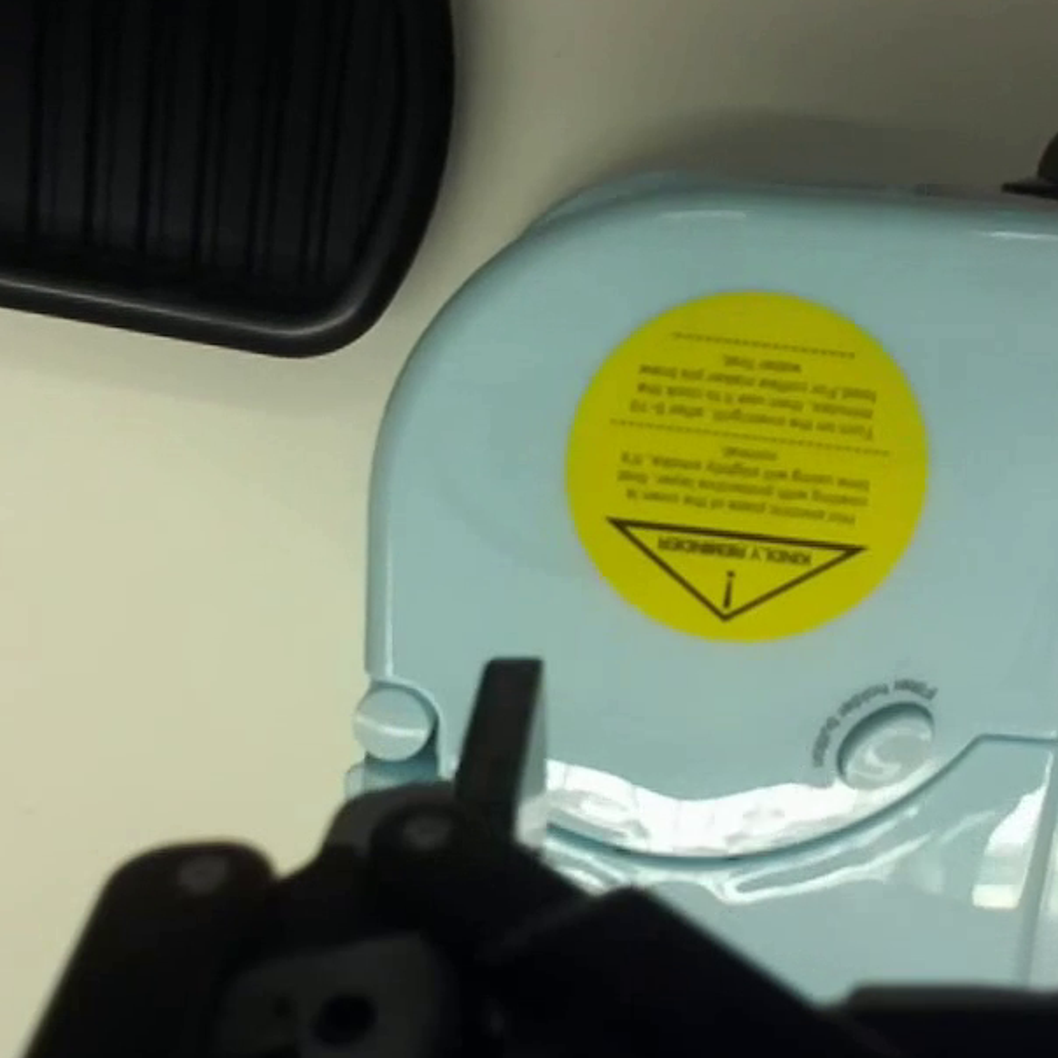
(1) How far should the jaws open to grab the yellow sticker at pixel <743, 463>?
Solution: Approximately 0.065 m.
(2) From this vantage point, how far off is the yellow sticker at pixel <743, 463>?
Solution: Approximately 0.232 m.
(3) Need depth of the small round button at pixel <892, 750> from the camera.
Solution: Approximately 0.248 m.
